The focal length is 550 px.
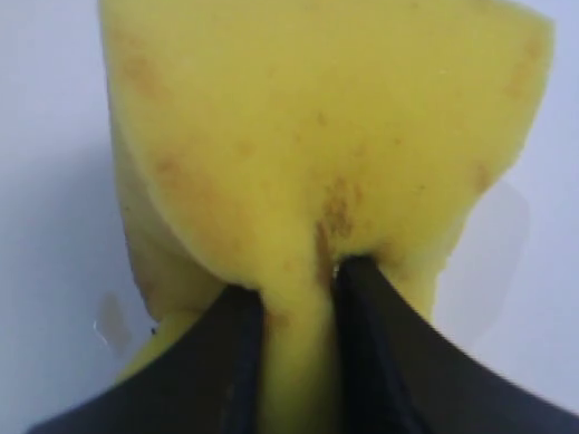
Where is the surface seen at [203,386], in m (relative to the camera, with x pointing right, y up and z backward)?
(-0.010, -0.021, -0.070)

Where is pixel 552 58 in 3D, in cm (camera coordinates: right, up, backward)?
(8.8, 5.3, -18.0)

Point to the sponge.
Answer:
(315, 112)

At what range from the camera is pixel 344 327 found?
0.339 ft

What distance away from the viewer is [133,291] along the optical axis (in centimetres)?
19.2

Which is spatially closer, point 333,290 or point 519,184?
point 333,290

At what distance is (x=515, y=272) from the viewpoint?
165 millimetres

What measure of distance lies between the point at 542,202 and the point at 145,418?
0.146 metres

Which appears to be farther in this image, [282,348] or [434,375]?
[282,348]

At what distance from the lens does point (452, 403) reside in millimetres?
65

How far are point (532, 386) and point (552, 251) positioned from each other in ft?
0.128

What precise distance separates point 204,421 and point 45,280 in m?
0.160

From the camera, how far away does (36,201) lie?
0.211 m

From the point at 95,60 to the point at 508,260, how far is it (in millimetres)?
175

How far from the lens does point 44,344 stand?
0.193 meters

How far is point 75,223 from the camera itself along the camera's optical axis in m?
0.204

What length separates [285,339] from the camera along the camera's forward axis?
103 millimetres

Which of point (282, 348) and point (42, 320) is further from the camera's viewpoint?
point (42, 320)
